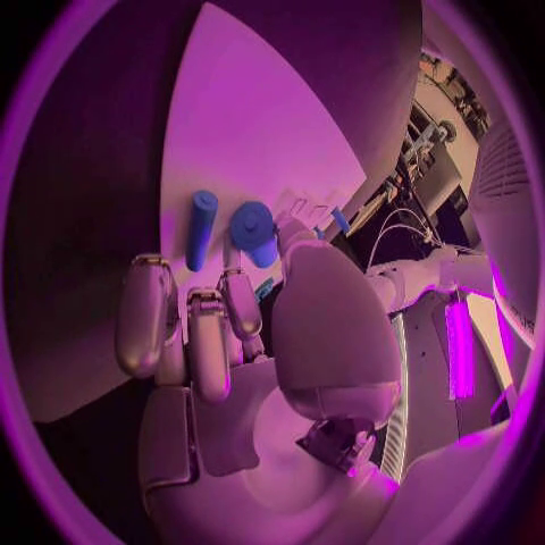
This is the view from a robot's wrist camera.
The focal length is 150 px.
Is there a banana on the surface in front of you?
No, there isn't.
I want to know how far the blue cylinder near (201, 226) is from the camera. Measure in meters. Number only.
0.087
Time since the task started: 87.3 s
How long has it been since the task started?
It has been 87.3 seconds since the task started.
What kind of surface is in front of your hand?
It is a smooth, pale, flat surface that looks pinkish-purple in the light.
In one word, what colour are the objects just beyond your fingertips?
Blue
